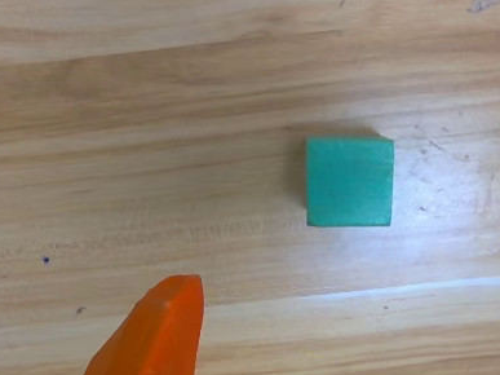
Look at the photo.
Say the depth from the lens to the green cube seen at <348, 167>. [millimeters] ~232 millimeters
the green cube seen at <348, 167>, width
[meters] ~0.039 meters
